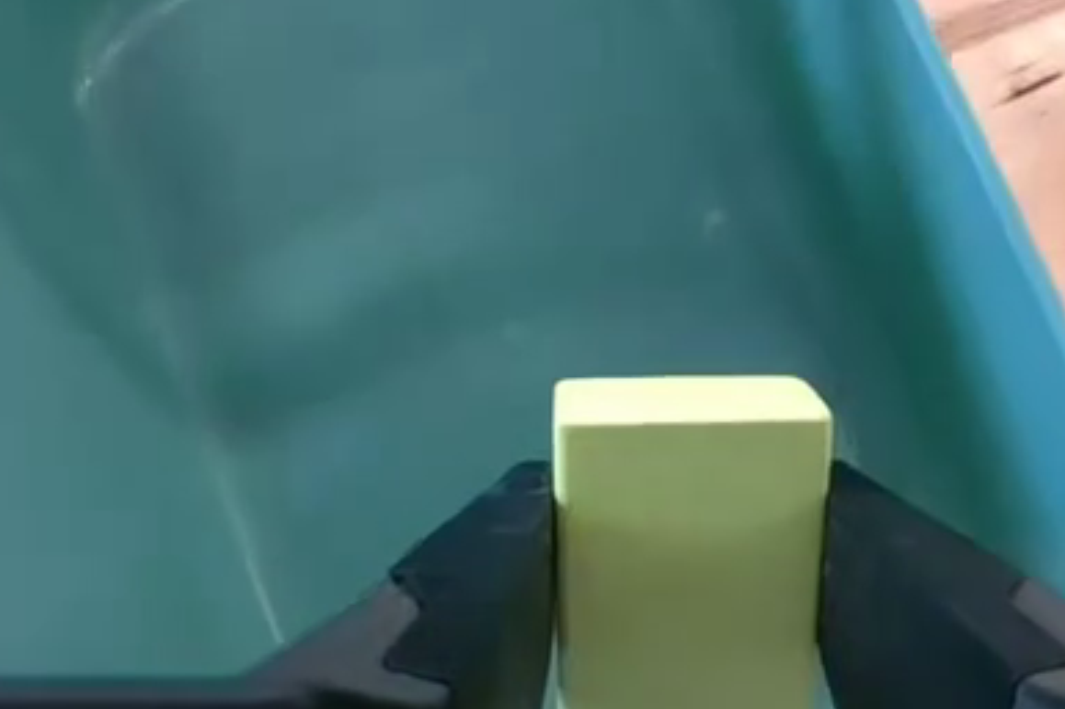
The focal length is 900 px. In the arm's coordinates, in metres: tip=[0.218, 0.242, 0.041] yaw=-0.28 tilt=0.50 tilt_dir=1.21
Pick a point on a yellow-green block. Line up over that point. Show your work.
Yellow-green block: pixel (691, 539)
Where the gripper would land: (687, 509)
Gap right in the picture ≈ -0.002 m
Gap up in the picture ≈ -0.003 m
Picture right, in the arm's axes = (cos(yaw), sin(yaw)) = (cos(-0.28), sin(-0.28)) = (0.961, -0.276)
Picture up, in the arm's axes = (-sin(yaw), cos(yaw)) = (0.276, 0.961)
Move = gap right * picture right + gap up * picture up = -0.002 * (0.961, -0.276) + (-0.003) * (0.276, 0.961) = (-0.003, -0.002) m
Target = tip + move = (0.218, 0.242) + (-0.003, -0.002) = (0.215, 0.240) m
Distance to move = sqrt((-0.003)^2 + (-0.002)^2) = 0.004 m
Already lined up (within 0.02 m)? 0.004 < 0.02, so yes
